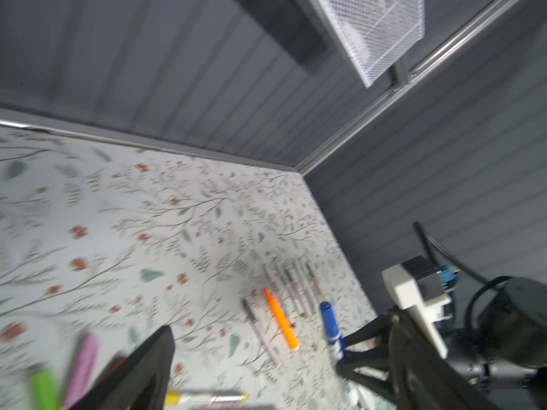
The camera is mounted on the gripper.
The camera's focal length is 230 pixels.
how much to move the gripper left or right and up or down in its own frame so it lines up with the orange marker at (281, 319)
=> Shift 0.5cm to the right and 29.5cm down.
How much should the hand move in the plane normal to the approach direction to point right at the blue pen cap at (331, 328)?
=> It's 5.6cm to the right and 13.2cm down in the gripper's frame.
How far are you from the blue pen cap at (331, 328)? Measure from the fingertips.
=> My estimate: 17.6cm.
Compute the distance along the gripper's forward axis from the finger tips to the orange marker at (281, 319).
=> 24.3cm from the fingertips.
